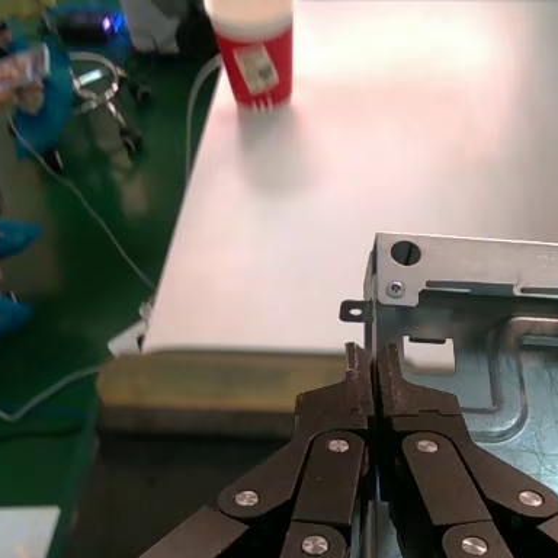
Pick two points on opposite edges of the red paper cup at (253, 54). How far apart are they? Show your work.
Physical size ≈ 6.8 cm
Endpoints: (221, 54), (291, 54)
Size in the image = 291 − 221 = 70 px
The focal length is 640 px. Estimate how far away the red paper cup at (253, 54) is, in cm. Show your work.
Distance from the camera = focal length × physical size ÷ size in the image = 640 × 6.8 ÷ 70 = 62.2 cm
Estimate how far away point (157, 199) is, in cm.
176.0
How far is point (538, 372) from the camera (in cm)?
17.5
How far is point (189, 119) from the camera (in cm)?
195.5
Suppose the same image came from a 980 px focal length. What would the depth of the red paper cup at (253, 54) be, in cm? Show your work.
Distance from the camera = focal length × physical size ÷ size in the image = 980 × 6.8 ÷ 70 = 95.2 cm
